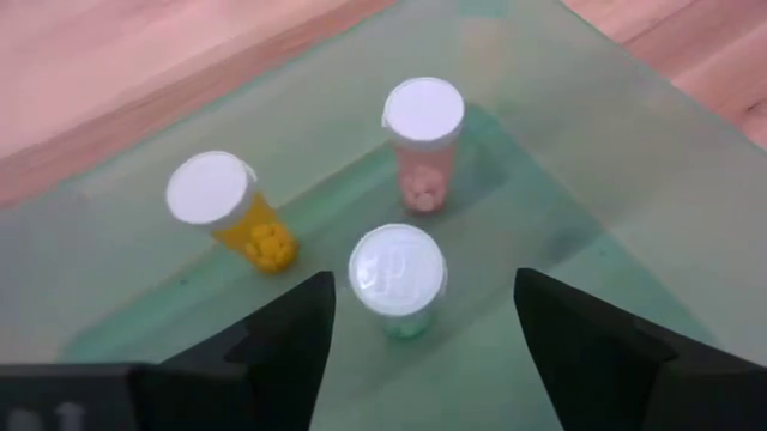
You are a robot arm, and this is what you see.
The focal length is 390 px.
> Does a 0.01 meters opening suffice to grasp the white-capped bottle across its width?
no
